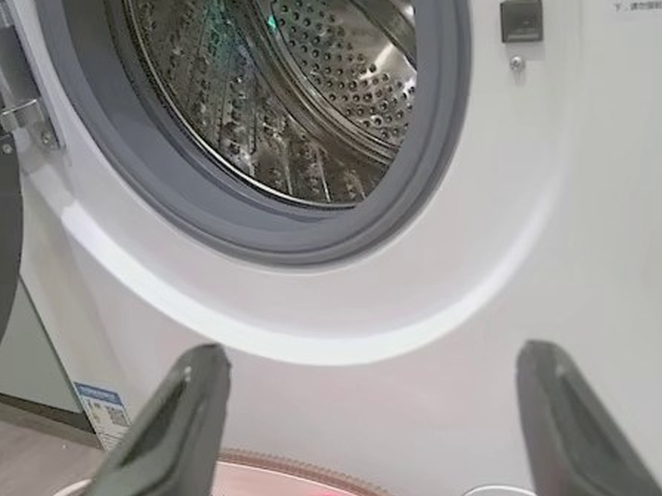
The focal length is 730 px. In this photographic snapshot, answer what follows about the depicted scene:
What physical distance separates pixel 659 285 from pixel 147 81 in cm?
45.3

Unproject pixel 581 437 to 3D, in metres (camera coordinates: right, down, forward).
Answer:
(0.029, 0.022, 0.081)

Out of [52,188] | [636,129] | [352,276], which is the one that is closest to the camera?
[636,129]

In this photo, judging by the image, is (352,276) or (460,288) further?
(352,276)

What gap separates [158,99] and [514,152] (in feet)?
1.148

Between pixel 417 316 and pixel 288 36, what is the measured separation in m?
0.371

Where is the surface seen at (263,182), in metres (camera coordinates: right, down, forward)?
(-0.060, -0.058, 0.669)

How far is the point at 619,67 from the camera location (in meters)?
0.367

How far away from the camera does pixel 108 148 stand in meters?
0.610

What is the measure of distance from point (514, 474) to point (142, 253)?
0.370 metres

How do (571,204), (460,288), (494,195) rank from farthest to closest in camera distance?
(460,288)
(494,195)
(571,204)

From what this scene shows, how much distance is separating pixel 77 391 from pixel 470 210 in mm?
531

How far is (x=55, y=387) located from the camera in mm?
842

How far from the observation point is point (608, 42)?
1.195ft

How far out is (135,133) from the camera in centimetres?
61.8

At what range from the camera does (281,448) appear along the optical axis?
66.1 cm

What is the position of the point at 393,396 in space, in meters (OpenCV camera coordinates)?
(0.050, 0.117, 0.558)

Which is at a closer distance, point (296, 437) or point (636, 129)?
point (636, 129)

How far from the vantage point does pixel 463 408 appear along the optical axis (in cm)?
52.8

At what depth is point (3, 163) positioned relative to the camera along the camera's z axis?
603 millimetres

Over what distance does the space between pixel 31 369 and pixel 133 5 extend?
449 millimetres

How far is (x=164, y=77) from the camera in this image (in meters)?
0.669

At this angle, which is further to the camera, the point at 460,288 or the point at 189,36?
the point at 189,36
